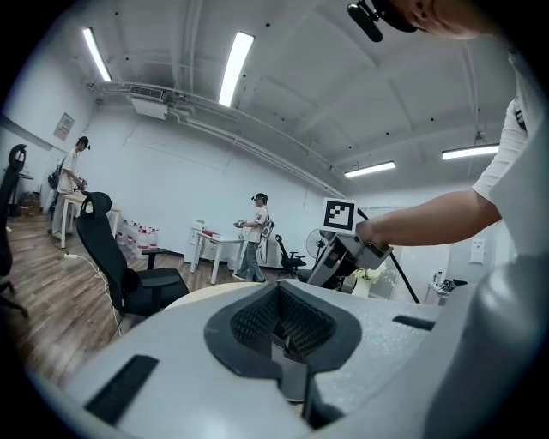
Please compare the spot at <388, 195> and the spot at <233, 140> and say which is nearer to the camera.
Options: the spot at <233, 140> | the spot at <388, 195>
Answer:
the spot at <233, 140>
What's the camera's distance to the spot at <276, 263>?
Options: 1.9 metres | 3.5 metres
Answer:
3.5 metres
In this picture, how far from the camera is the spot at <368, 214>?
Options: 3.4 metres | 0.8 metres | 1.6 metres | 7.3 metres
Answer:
3.4 metres
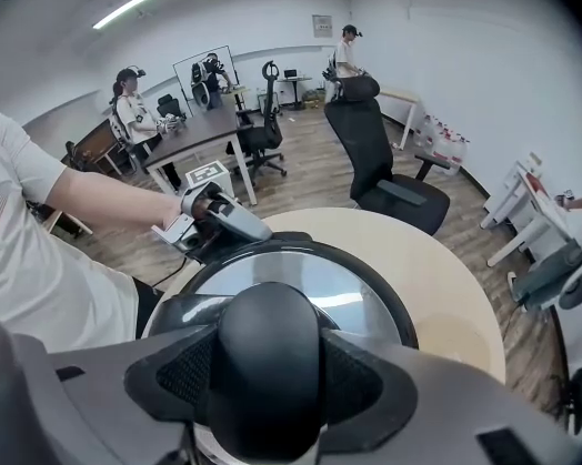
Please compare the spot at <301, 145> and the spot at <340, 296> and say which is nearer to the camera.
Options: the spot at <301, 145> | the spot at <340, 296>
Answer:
the spot at <340, 296>
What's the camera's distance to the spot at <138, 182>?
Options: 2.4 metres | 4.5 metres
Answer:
2.4 metres
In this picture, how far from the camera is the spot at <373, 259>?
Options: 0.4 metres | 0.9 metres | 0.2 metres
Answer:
0.4 metres
